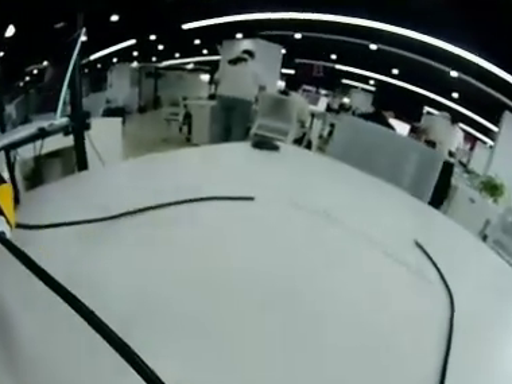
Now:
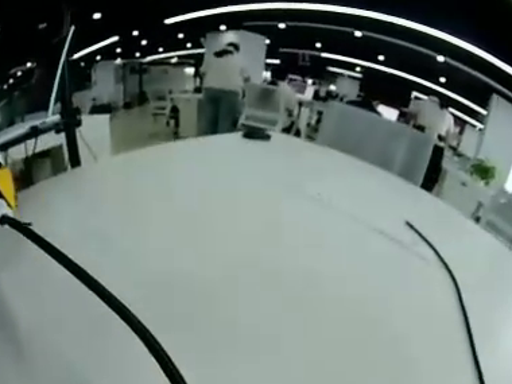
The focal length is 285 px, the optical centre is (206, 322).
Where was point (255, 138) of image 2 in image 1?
[264, 148]
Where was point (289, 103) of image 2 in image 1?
[301, 114]
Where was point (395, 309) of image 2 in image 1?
[394, 330]
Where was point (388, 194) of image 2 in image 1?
[396, 210]
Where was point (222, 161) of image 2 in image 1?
[230, 171]
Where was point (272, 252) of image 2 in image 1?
[272, 268]
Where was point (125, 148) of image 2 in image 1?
[135, 154]
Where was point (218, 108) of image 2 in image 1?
[232, 116]
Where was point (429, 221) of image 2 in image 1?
[434, 239]
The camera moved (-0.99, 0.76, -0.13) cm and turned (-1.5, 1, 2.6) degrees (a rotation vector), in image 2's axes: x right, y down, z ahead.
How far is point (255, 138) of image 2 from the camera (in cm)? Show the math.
Match in image 1: (264, 148)
Lens distortion: too large to triangulate
Depth by eye ≈ 82.0 cm
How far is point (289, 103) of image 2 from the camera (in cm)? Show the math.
Match in image 1: (301, 114)
Lens distortion: too large to triangulate
Depth by eye ≈ 232.0 cm
